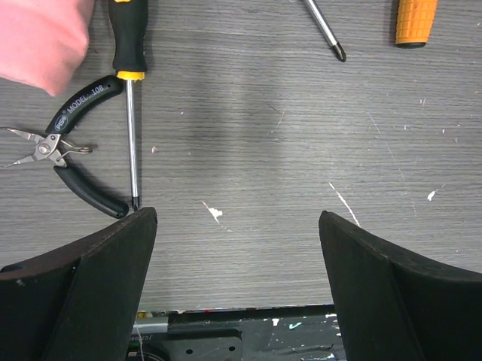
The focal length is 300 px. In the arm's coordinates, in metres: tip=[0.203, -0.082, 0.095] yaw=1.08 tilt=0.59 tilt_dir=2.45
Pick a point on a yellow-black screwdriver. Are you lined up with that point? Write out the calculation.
Yellow-black screwdriver: pixel (128, 14)
Where the gripper would land: (223, 171)
Error right in the picture: about -0.056 m
Error up in the picture: about 0.102 m
Picture right, in the arm's axes = (cos(yaw), sin(yaw)) = (cos(1.08), sin(1.08)) = (0.471, 0.882)
Picture up, in the arm's axes = (-sin(yaw), cos(yaw)) = (-0.882, 0.471)
Move = error right * picture right + error up * picture up = -0.056 * (0.471, 0.882) + 0.102 * (-0.882, 0.471) = (-0.116, -0.001) m
Target = tip + move = (0.203, -0.082) + (-0.116, -0.001) = (0.087, -0.083) m
Distance to move = sqrt((-0.116)^2 + (-0.001)^2) = 0.116 m
Lined up (within 0.02 m)? 0.116 >= 0.02, so no
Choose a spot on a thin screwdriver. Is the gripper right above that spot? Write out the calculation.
Thin screwdriver: pixel (317, 14)
Where the gripper would land: (223, 171)
Error right in the picture: about 0.062 m
Error up in the picture: about 0.109 m
Picture right, in the arm's axes = (cos(yaw), sin(yaw)) = (cos(1.08), sin(1.08)) = (0.471, 0.882)
Picture up, in the arm's axes = (-sin(yaw), cos(yaw)) = (-0.882, 0.471)
Move = error right * picture right + error up * picture up = 0.062 * (0.471, 0.882) + 0.109 * (-0.882, 0.471) = (-0.067, 0.106) m
Target = tip + move = (0.203, -0.082) + (-0.067, 0.106) = (0.136, 0.024) m
Distance to move = sqrt((-0.067)^2 + 0.106^2) = 0.125 m
Lined up (within 0.02 m)? 0.125 >= 0.02, so no
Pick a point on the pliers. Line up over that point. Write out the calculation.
Pliers: pixel (108, 86)
Where the gripper would land: (223, 171)
Error right in the picture: about -0.074 m
Error up in the picture: about 0.062 m
Picture right, in the arm's axes = (cos(yaw), sin(yaw)) = (cos(1.08), sin(1.08)) = (0.471, 0.882)
Picture up, in the arm's axes = (-sin(yaw), cos(yaw)) = (-0.882, 0.471)
Move = error right * picture right + error up * picture up = -0.074 * (0.471, 0.882) + 0.062 * (-0.882, 0.471) = (-0.090, -0.036) m
Target = tip + move = (0.203, -0.082) + (-0.090, -0.036) = (0.113, -0.118) m
Distance to move = sqrt((-0.090)^2 + (-0.036)^2) = 0.097 m
Lined up before moving (within 0.02 m)? 0.097 >= 0.02, so no
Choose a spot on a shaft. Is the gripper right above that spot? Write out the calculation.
Shaft: pixel (129, 83)
Where the gripper would land: (223, 171)
Error right in the picture: about -0.061 m
Error up in the picture: about 0.065 m
Picture right, in the arm's axes = (cos(yaw), sin(yaw)) = (cos(1.08), sin(1.08)) = (0.471, 0.882)
Picture up, in the arm's axes = (-sin(yaw), cos(yaw)) = (-0.882, 0.471)
Move = error right * picture right + error up * picture up = -0.061 * (0.471, 0.882) + 0.065 * (-0.882, 0.471) = (-0.086, -0.023) m
Target = tip + move = (0.203, -0.082) + (-0.086, -0.023) = (0.117, -0.105) m
Distance to move = sqrt((-0.086)^2 + (-0.023)^2) = 0.089 m
Lined up (within 0.02 m)? 0.089 >= 0.02, so no
